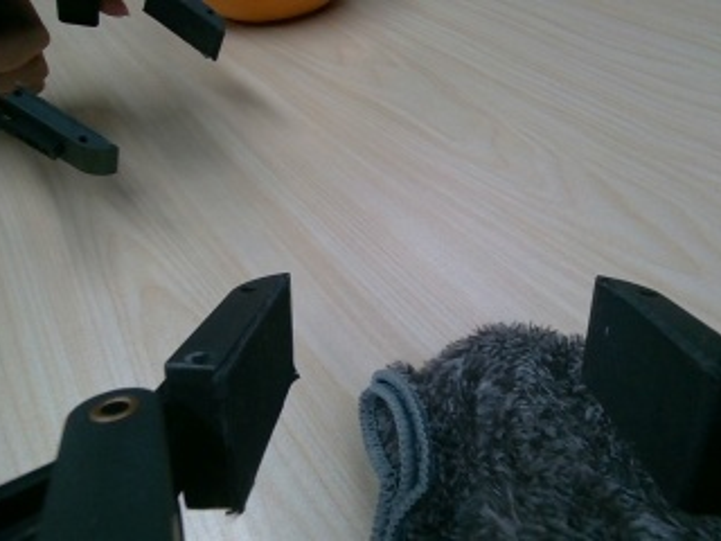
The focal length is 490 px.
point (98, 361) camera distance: 19 centimeters
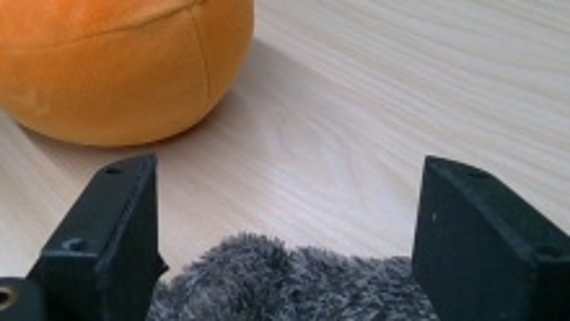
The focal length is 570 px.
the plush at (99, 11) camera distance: 20 centimeters
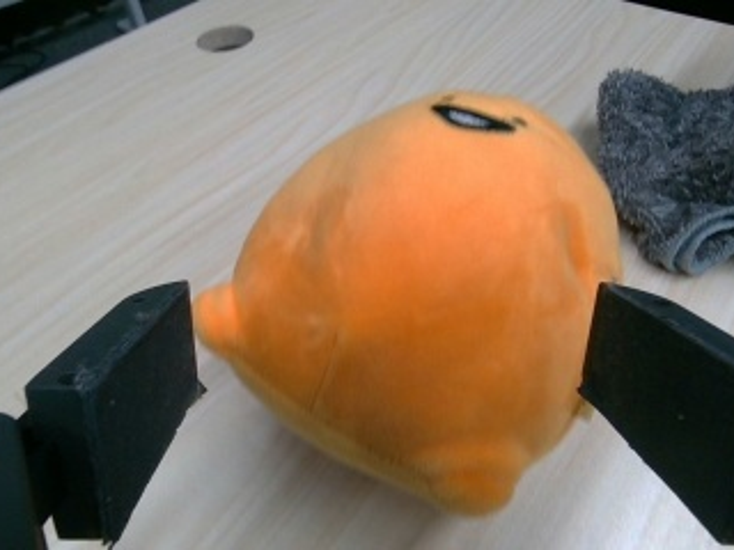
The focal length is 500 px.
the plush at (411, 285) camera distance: 10 centimeters
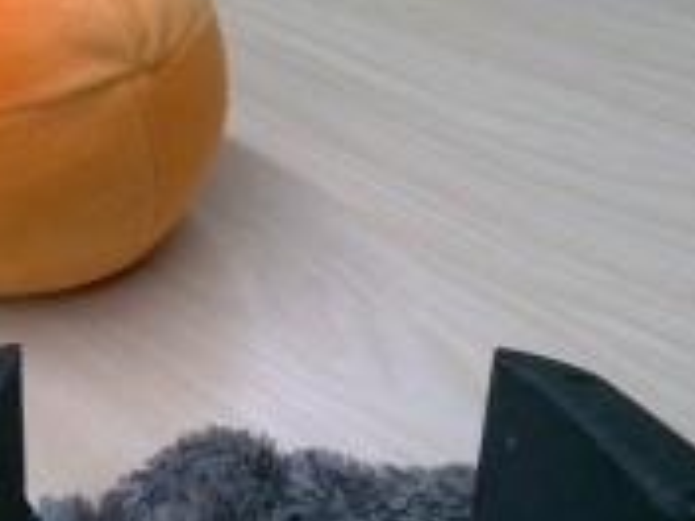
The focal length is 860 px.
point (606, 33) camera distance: 39 centimeters
